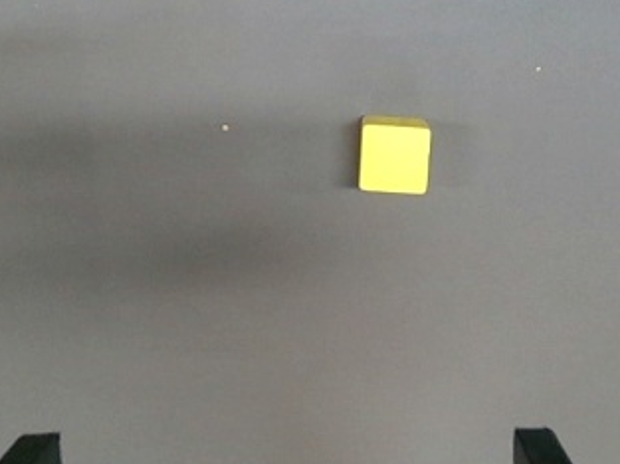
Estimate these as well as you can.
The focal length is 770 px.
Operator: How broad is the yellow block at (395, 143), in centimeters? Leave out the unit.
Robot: 4.9
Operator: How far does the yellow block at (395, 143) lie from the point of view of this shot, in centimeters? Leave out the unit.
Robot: 55.7
